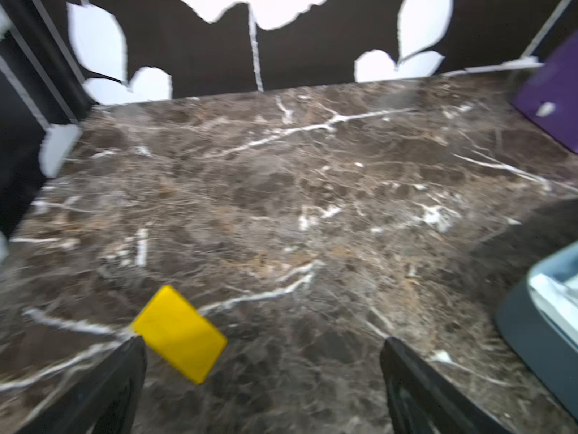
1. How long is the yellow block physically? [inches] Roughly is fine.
Approximately 2 inches.
